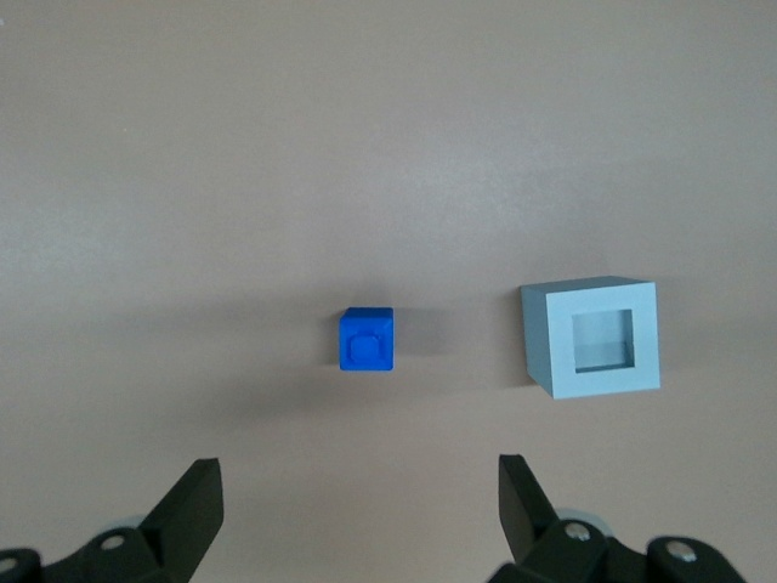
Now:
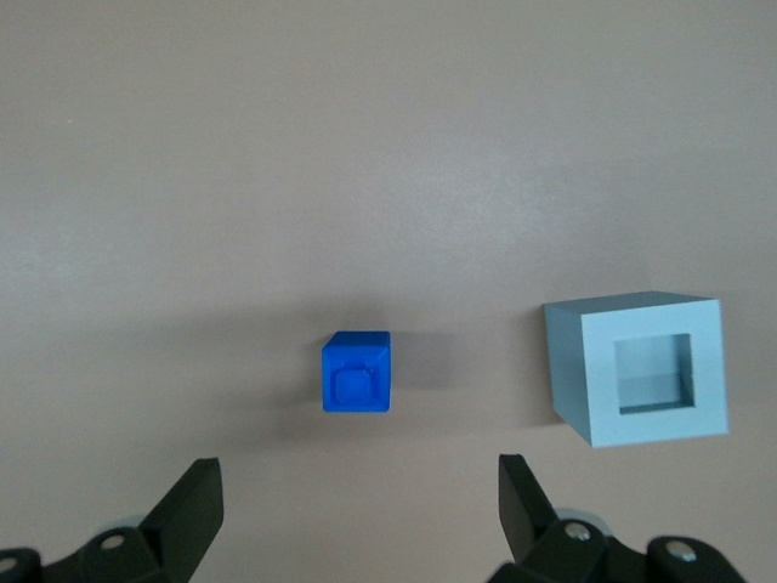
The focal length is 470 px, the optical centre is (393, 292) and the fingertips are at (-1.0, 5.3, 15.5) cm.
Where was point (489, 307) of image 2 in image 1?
[475, 288]
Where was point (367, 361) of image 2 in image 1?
[376, 329]
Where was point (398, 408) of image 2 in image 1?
[400, 369]
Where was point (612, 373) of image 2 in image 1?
[570, 341]
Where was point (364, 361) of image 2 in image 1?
[374, 329]
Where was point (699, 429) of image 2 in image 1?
[638, 384]
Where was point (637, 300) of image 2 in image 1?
[592, 282]
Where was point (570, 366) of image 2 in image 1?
[538, 335]
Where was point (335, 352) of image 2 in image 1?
[350, 323]
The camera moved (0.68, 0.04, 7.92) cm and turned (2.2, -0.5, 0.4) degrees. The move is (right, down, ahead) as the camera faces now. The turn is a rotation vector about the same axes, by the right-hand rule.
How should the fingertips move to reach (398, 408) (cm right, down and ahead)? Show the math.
In image 1: (400, 369)
Lens distortion: small, but the point shifts too little to triangulate reliably
Depth ≈ 39.0 cm
Right of the camera = (x - centre x) * depth / focal length = (398 - 393) * 39.0 / 470 = 0.4 cm
Down from the camera = (y - centre y) * depth / focal length = (408 - 292) * 39.0 / 470 = 9.6 cm
Offset = (right, down, depth) - fingertips = (0.4, 9.6, 39.0) - (-1.0, 5.3, 15.5) = (1.4, 4.3, 23.5) cm
Between the fingers? no
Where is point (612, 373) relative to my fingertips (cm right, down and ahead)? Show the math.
In image 1: (570, 341)
Lens distortion: small
Corrected for the turn = (570, 341) rotated by (-2.2, 0.5, -0.4) degrees = (576, 358)
Parallax in x = 576 - 612 = -36 px
Pixels from centre = 576 - 393 = 183 px
Depth = (focal length * move right - pixels from centre * move ahead) / parallax = (470 * 0.68 - 183 * 7.92) / (-36) = (319.6 - 1449.36) / (-36) = -1129.76 / (-36) = 31.4 cm
Right of the camera ≈ 14.8 cm
Down from the camera ≈ 5.5 cm
Offset = (right, down, depth) - fingertips = (14.8, 5.5, 31.4) - (-1.0, 5.3, 15.5) = (15.8, 0.2, 15.9) cm
Between the fingers? no
